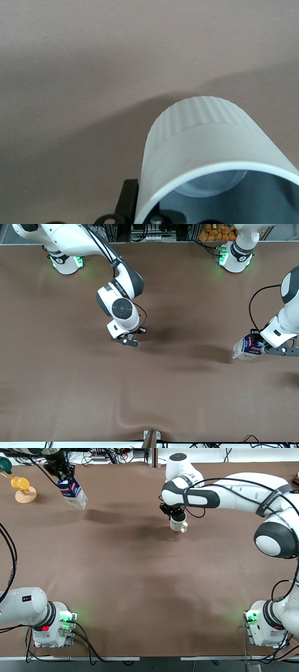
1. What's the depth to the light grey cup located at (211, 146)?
127 millimeters.
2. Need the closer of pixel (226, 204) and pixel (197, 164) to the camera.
That would be pixel (197, 164).
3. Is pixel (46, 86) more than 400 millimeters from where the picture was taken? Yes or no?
No
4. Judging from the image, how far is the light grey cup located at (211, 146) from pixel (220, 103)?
Somewhere around 66 millimeters.
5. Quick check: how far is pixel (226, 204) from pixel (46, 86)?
~164 millimeters
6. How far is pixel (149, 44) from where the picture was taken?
Maybe 237 millimeters.
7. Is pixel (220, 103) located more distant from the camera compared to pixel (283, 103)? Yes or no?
No
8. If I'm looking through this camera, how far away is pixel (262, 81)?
Roughly 246 millimeters.
